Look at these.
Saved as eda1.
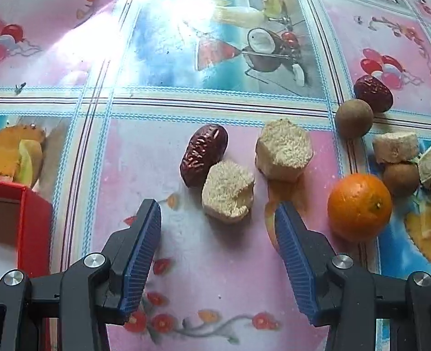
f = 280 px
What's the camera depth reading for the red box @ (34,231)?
It's roughly 10.5 centimeters from the lens.
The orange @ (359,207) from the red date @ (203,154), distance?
Around 7.6 centimeters, point to point.
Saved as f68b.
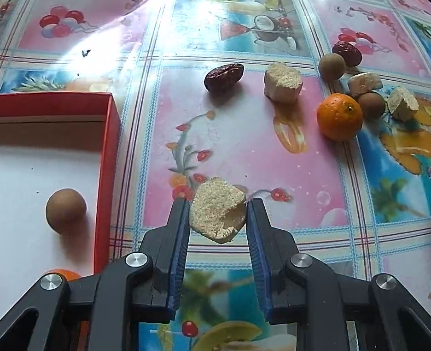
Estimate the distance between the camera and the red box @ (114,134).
It's roughly 16.6 centimeters from the lens.
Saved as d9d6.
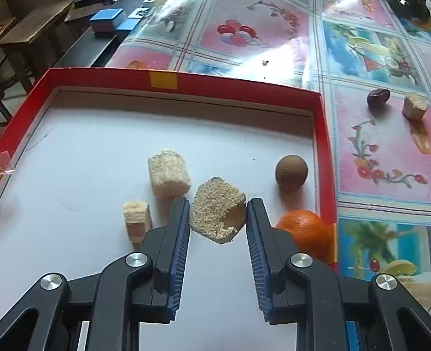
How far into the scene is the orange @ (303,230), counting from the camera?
Approximately 15.4 centimeters.
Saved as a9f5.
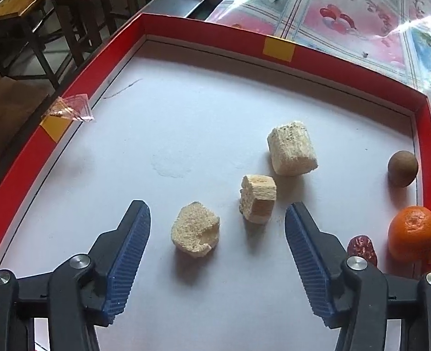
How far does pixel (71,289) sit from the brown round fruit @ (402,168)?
Approximately 19.4 centimeters.
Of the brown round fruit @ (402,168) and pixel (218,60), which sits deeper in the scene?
Pixel (218,60) lies farther out.
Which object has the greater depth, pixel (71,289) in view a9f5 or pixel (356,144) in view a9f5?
Looks like pixel (356,144) in view a9f5.
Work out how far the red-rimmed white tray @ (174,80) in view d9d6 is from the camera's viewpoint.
About 23.3 centimeters.
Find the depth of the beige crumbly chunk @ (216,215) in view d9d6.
It's 12.0 centimeters away.
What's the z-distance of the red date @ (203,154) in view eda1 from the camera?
About 13.0 centimeters.
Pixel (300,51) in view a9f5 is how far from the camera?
Around 20.1 centimeters.
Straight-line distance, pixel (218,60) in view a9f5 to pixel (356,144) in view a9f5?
About 13.0 centimeters apart.
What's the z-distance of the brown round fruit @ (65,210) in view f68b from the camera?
13.7 centimeters, roughly.
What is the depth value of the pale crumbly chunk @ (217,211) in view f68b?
12.0 centimeters from the camera.
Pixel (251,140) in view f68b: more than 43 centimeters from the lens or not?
no
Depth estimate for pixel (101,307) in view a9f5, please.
Estimated at 6.9 centimeters.
